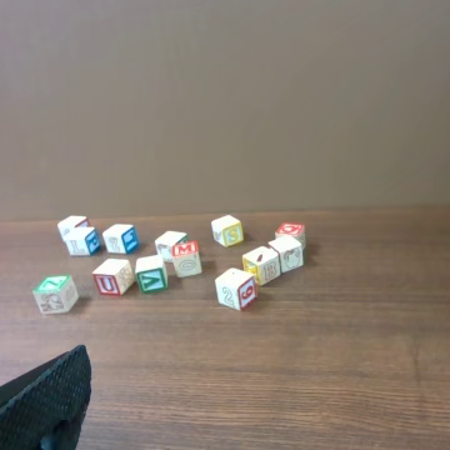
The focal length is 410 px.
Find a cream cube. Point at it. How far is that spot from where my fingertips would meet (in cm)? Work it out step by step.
Where the fingertips would meet: at (285, 373), depth ≈ 9.5 cm
Cream cube: at (235, 283), depth ≈ 41.5 cm
Forward = object depth - fingertip depth = 41.5 - 9.5 = 32.0 cm
Right of the fingertips ≈ -5.1 cm
Down from the fingertips ≈ 2.5 cm
Total distance = sqrt(forward^2 + right^2 + down^2) = sqrt(32.0^2 + (-5.1)^2 + 2.5^2) = 32.5 cm
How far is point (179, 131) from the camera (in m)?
0.61
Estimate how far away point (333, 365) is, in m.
0.34
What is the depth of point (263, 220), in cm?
61.6
